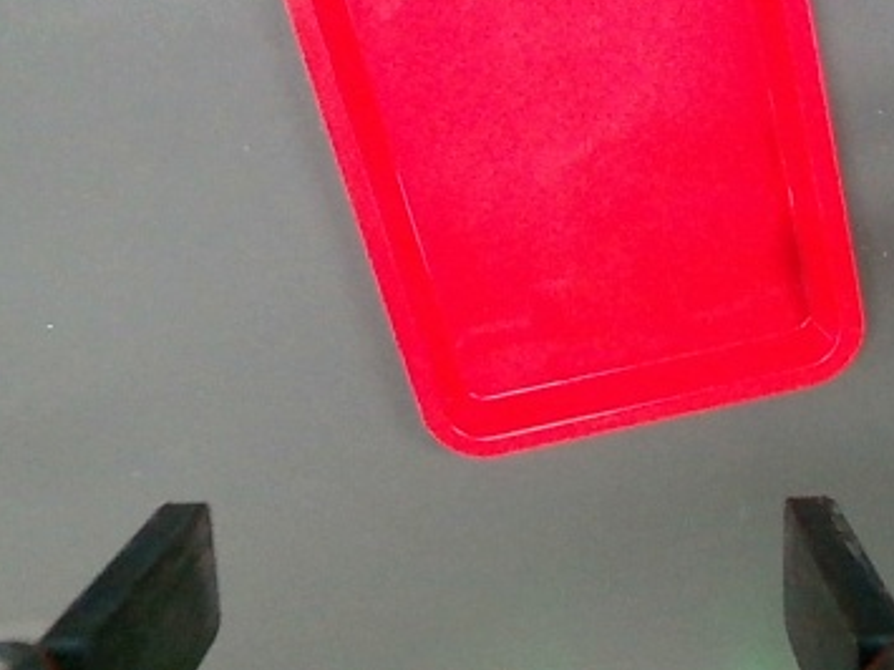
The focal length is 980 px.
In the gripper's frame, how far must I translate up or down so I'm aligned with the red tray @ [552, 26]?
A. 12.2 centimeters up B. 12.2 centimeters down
A
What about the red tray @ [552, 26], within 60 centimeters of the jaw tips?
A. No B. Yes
B
